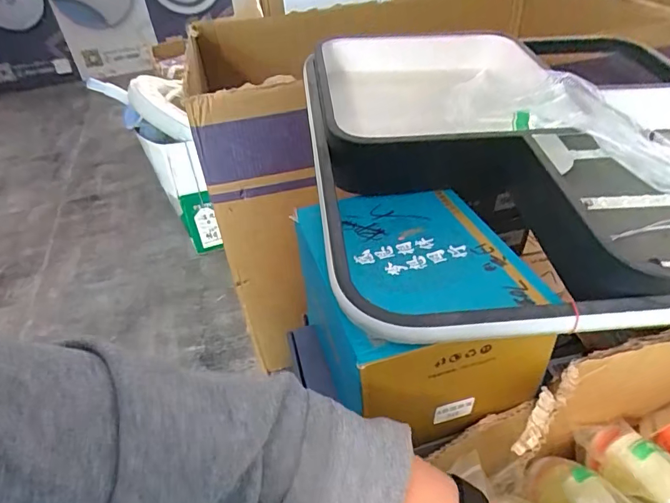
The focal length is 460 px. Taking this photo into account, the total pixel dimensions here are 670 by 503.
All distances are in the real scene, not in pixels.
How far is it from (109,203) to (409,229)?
7.061ft

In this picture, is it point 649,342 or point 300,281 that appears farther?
point 300,281

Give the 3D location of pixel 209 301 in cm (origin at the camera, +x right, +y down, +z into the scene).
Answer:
(-37.7, 15.0, 136.4)

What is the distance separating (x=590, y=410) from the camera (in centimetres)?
48.7

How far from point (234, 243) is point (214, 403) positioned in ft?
2.202

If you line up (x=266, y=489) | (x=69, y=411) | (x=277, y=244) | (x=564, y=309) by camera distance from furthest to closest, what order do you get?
1. (x=277, y=244)
2. (x=564, y=309)
3. (x=266, y=489)
4. (x=69, y=411)

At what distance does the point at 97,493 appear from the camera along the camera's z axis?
0.637ft

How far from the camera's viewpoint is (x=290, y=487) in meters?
0.245

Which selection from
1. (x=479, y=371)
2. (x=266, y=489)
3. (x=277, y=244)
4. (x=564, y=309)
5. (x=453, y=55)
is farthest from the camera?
(x=277, y=244)

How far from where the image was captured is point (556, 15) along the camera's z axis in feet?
4.292

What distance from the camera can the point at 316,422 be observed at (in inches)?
10.16

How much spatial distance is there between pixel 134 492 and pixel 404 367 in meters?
0.189

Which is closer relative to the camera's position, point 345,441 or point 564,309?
point 345,441

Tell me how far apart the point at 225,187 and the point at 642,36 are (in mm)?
836

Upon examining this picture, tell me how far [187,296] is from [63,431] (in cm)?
125.5

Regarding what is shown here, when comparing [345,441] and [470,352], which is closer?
[345,441]

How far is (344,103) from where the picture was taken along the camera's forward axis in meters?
0.696

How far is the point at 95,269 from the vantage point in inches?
62.85

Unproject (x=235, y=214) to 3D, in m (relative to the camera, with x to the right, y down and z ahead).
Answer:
(-0.184, -0.068, 0.846)

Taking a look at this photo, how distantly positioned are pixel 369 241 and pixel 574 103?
0.949 ft

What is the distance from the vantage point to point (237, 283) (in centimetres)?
92.6

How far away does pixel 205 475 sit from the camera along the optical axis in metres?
0.213

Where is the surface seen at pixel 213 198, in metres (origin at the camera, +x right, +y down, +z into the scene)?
(-0.219, -0.095, 0.823)
